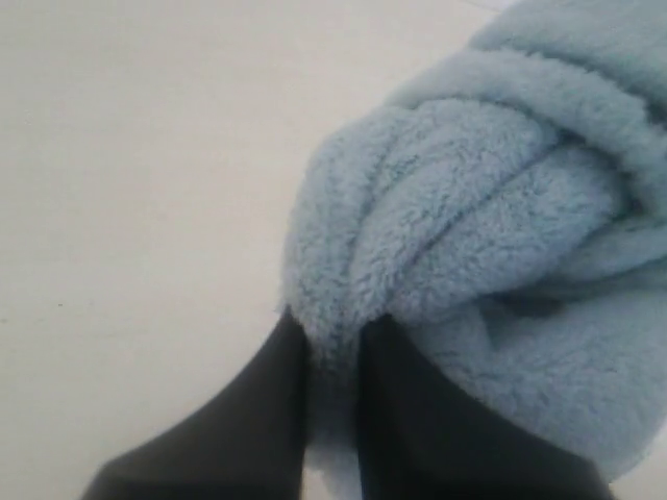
closest between the spot at 268,290 and the spot at 387,188: The spot at 387,188.
the spot at 31,124 camera distance: 11.4 inches.
the spot at 484,441-the spot at 107,214 closer to camera: The spot at 484,441.
the spot at 197,298 depth estimate: 11.3 inches.
